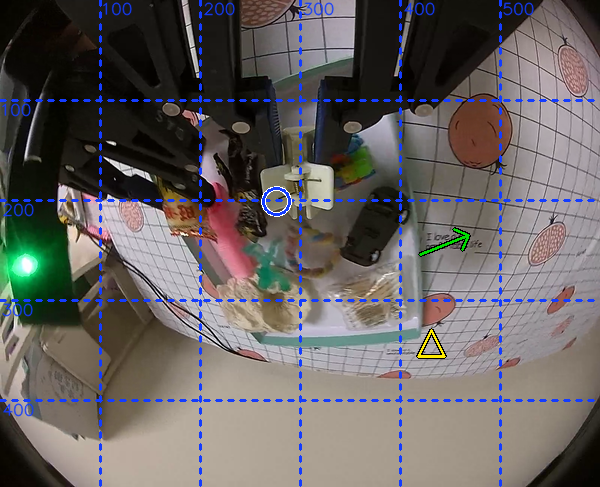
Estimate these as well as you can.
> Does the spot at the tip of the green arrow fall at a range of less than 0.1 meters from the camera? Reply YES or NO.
NO.
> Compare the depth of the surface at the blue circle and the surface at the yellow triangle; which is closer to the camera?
The surface at the blue circle.
